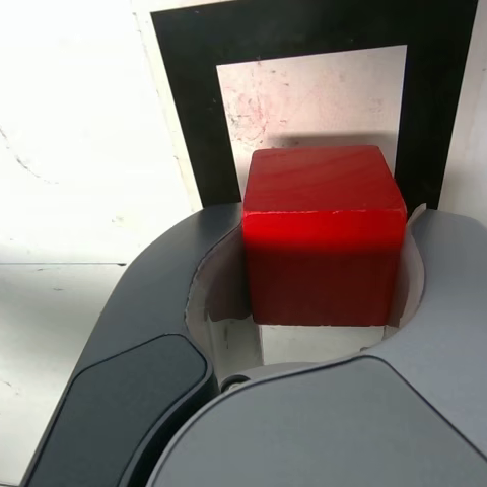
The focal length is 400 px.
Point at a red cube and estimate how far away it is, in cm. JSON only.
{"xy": [325, 218], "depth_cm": 9.6}
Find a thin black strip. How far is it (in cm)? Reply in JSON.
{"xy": [203, 38], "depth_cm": 12.9}
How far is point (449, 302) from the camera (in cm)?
7.1
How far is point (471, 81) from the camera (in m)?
0.126
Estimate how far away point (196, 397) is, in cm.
6.6
